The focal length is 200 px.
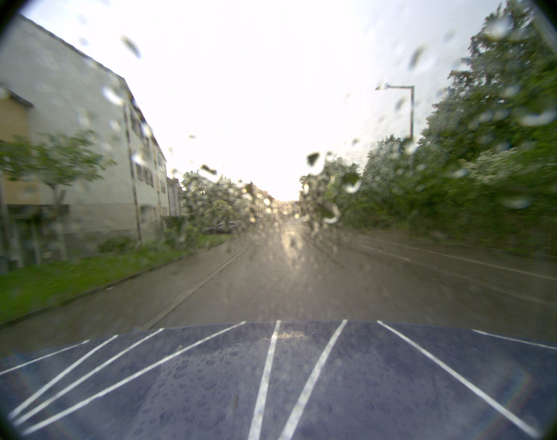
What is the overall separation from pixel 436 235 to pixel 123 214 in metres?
15.1

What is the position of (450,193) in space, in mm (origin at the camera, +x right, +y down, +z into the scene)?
(6925, -1155, 7916)

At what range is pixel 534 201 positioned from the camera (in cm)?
538

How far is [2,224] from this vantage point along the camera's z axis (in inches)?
260

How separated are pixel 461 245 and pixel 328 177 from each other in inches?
1098

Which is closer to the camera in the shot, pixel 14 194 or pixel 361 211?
pixel 14 194

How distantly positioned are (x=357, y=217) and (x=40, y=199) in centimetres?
2019

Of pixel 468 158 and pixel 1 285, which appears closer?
pixel 1 285

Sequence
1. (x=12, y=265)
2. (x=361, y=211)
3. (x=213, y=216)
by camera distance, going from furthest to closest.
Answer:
(x=213, y=216)
(x=361, y=211)
(x=12, y=265)

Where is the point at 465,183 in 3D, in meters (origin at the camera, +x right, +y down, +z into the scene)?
(7.65, -1.58, 8.05)

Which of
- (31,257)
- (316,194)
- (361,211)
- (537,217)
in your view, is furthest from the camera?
(316,194)

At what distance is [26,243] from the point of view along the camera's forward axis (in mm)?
8406

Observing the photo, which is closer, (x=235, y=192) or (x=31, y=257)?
(x=31, y=257)

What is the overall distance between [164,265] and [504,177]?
11.7m

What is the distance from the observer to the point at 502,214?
6171 mm

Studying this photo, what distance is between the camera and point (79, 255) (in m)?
9.15

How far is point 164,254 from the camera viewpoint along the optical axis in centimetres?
794

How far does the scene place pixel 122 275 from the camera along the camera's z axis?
554cm

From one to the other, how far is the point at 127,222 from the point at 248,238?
9850mm

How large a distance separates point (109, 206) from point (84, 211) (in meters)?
0.92

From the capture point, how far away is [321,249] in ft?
33.4

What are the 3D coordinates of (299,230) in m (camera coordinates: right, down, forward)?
(2.62, 1.16, 26.21)

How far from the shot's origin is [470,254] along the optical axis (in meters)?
7.03
